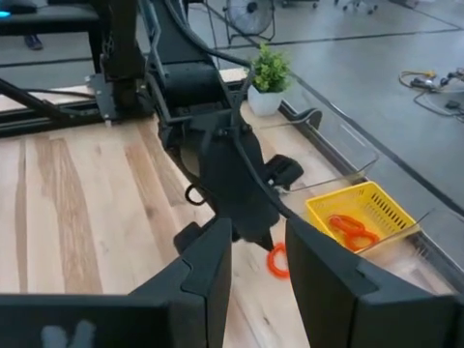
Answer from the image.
My fingers vs the red-orange spring keychain at (x=280, y=274): how far apart, left to right, in centimeters?
Answer: 6.6 centimeters right
Along the direction of approach, how far does the red-orange spring keychain at (x=280, y=274) lie ahead of the tips, in centimeters?
Answer: 29.0 centimeters
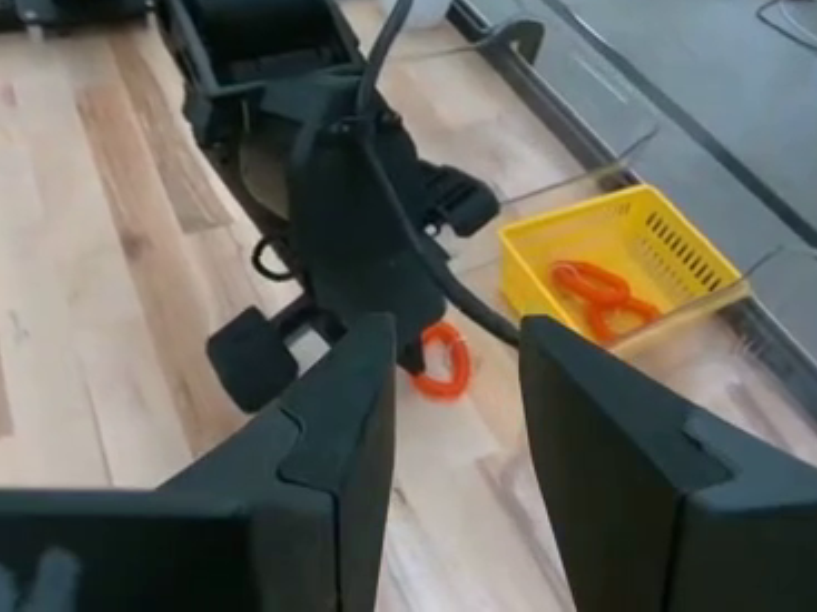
Along the direction of approach, how far does the red-orange spring keychain at (x=439, y=388) lie ahead of the tips, in centimeters?
Answer: 30.4 centimeters
